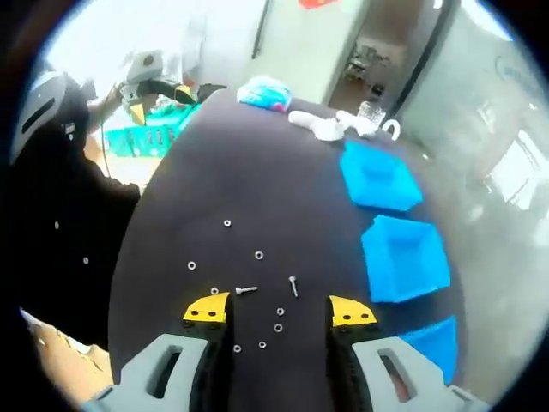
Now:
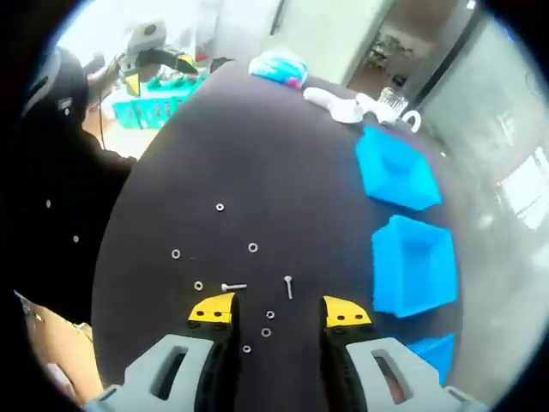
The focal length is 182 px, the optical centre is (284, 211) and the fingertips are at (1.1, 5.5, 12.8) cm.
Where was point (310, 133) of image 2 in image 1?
[297, 152]
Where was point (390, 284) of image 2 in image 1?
[383, 277]
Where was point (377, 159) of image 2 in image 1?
[359, 170]
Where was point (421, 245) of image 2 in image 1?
[409, 241]
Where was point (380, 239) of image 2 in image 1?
[369, 240]
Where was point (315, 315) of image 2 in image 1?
[321, 314]
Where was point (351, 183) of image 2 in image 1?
[338, 193]
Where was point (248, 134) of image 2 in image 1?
[242, 158]
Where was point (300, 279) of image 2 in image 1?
[303, 279]
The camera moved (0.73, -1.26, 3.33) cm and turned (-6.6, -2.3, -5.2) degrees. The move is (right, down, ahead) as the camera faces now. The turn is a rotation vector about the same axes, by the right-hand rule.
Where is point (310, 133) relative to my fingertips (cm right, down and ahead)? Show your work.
Match in image 1: (297, 152)
Lens distortion: small
With the camera's turn undone = (297, 152) rotated by (6.6, 2.3, 5.2) degrees = (312, 129)
Disparity in y = 129 - 133 = -4 px, too small to triangulate
Depth by eye ≈ 29.3 cm
Right of the camera ≈ 4.5 cm
Down from the camera ≈ -13.6 cm
Offset = (right, down, depth) - fingertips = (4.5, -13.6, 29.3) - (1.1, 5.5, 12.8) = (3.4, -19.1, 16.5) cm
Would the fingertips close on that exact spot? no
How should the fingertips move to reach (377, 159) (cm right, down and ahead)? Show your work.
Match in image 1: (359, 170)
Lens distortion: too large to triangulate
Depth by eye ≈ 23.9 cm
Right of the camera ≈ 14.0 cm
Down from the camera ≈ -7.9 cm
Offset = (right, down, depth) - fingertips = (14.0, -7.9, 23.9) - (1.1, 5.5, 12.8) = (12.9, -13.4, 11.1) cm
Would the fingertips close on that exact spot? no
